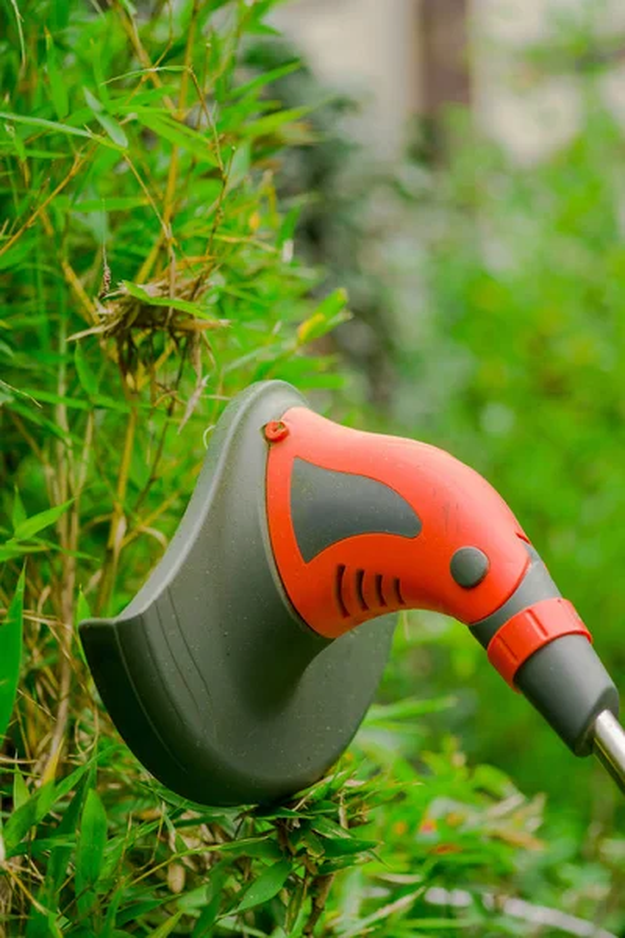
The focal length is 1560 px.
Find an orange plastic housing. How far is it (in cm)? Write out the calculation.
Pixel: (389, 557)
Endpoints: (267, 485), (521, 579)
Size in pixels = sqrt((521 - 267)**2 + (579 - 485)**2) = 271 px
True size ~ 16.9 cm
Distance from the camera = focal length * true size / size in pixels = 1560 * 16.9 / 271 = 97.3 cm
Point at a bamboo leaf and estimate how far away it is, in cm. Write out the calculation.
Pixel: (91, 841)
Endpoints: (85, 890), (96, 791)
Size in pixels = sqrt((96 - 85)**2 + (890 - 791)**2) = 100 px
True size ~ 6.2 cm
Distance from the camera = focal length * true size / size in pixels = 1560 * 6.2 / 100 = 96.7 cm
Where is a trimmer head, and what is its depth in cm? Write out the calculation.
Pixel: (233, 641)
Endpoints: (227, 410), (236, 804)
Size in pixels = sqrt((236 - 227)**2 + (804 - 410)**2) = 394 px
True size ~ 25.0 cm
Distance from the camera = focal length * true size / size in pixels = 1560 * 25.0 / 394 = 99.0 cm
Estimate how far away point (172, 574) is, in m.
0.95
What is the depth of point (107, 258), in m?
1.16
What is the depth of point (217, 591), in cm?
98.0
